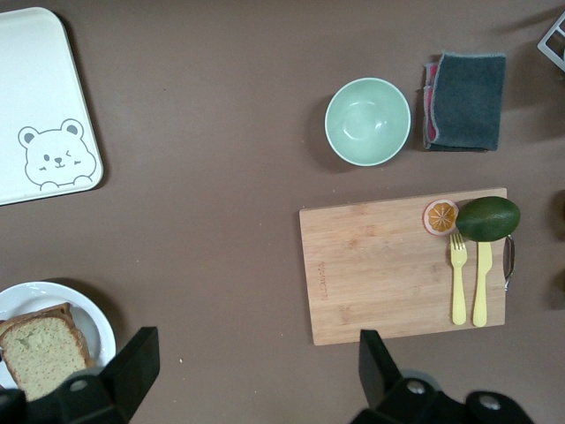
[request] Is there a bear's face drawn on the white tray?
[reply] Yes, there is.
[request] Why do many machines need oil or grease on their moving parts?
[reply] Oil or grease reduces friction, so the parts wear less and run more smoothly.
[request] Is the cutting board at (380, 265) less than 30cm away from the gripper tips or not?
[reply] No.
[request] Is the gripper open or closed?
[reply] The gripper is open, with its two fingers spread apart.
[request] As viewed from the wrist camera, by how much is the green bowl at (366, 121) above or below the gripper's line? Report lengths in cm.
[reply] 15.7cm up.
[request] How far laterally do the gripper fingers have to travel to be aligned with the green bowl at (366, 121)? Report lengths in cm.
[reply] 13.8cm right.
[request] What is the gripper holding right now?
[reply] The gripper isn't holding anything.
